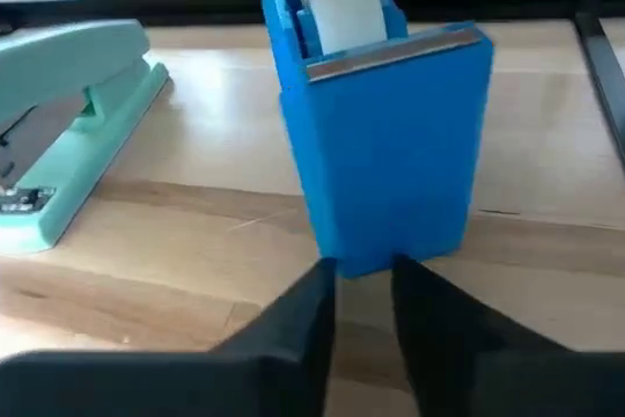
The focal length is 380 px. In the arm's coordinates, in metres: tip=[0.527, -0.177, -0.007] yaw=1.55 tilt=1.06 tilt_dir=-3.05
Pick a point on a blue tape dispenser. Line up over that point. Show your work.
Blue tape dispenser: at (387, 138)
Where the gripper would land: (370, 272)
Offset right in the image ≈ 0.009 m
Offset up in the image ≈ 0.010 m
Image right, in the arm's axes = (cos(yaw), sin(yaw)) = (cos(1.55), sin(1.55)) = (0.021, 1.000)
Image up, in the arm's axes = (-sin(yaw), cos(yaw)) = (-1.000, 0.021)
Move = offset right * image right + offset up * image up = 0.009 * (0.021, 1.000) + 0.010 * (-1.000, 0.021) = (-0.010, 0.009) m
Target = tip + move = (0.527, -0.177) + (-0.010, 0.009) = (0.517, -0.168) m
Distance to move = sqrt((-0.010)^2 + 0.009^2) = 0.013 m
Already lined up (within 0.02 m)? 0.013 < 0.02, so yes
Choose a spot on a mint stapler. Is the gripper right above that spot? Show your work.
Mint stapler: at (58, 127)
Where the gripper would land: (370, 272)
Offset right in the image ≈ -0.118 m
Offset up in the image ≈ 0.063 m
Image right, in the arm's axes = (cos(yaw), sin(yaw)) = (cos(1.55), sin(1.55)) = (0.021, 1.000)
Image up, in the arm's axes = (-sin(yaw), cos(yaw)) = (-1.000, 0.021)
Move = offset right * image right + offset up * image up = -0.118 * (0.021, 1.000) + 0.063 * (-1.000, 0.021) = (-0.065, -0.117) m
Target = tip + move = (0.527, -0.177) + (-0.065, -0.117) = (0.462, -0.294) m
Distance to move = sqrt((-0.065)^2 + (-0.117)^2) = 0.134 m
Lined up (within 0.02 m)? 0.134 >= 0.02, so no
